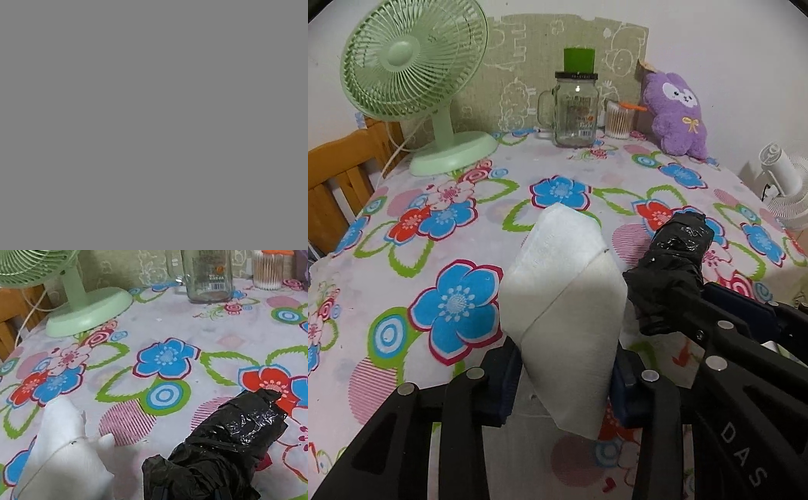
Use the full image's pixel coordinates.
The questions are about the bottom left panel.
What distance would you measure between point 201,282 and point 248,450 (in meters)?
0.312

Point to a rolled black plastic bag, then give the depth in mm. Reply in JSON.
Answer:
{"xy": [226, 445], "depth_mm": 133}

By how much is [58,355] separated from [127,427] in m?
0.213

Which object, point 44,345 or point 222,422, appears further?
point 44,345

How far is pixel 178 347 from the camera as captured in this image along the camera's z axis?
310 millimetres

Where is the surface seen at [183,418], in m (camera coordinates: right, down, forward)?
(0.025, 0.037, 0.219)

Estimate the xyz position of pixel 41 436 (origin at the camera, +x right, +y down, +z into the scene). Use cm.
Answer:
(-6.2, 3.0, 12.9)

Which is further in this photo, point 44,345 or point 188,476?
point 44,345

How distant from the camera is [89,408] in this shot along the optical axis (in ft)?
0.855

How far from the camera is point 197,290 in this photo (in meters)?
0.391

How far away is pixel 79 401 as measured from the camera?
0.274m

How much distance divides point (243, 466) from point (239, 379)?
0.129 metres

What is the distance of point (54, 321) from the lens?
1.496ft

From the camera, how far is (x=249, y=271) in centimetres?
48.5

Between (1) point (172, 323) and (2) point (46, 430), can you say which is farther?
(1) point (172, 323)

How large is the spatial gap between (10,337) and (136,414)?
58.1 cm

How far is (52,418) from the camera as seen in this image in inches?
5.11

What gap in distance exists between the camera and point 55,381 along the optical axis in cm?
32.3
